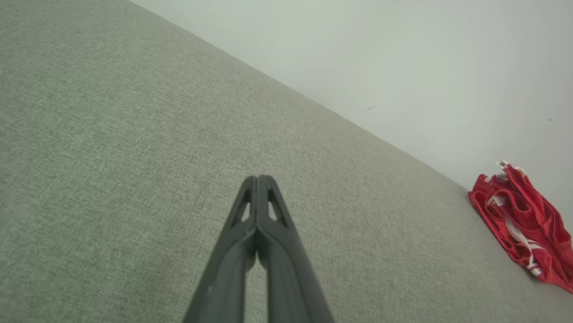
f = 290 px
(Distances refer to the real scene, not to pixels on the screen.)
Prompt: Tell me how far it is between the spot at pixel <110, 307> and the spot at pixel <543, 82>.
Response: ~32.3 inches

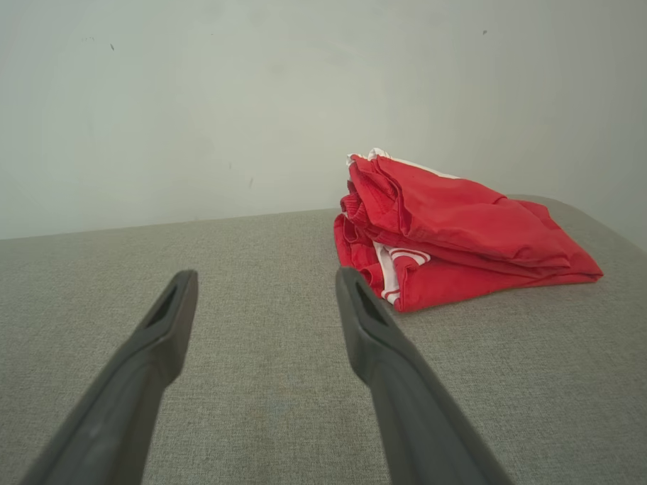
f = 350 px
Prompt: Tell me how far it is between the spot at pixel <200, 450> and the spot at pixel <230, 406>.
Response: ~1.2 inches

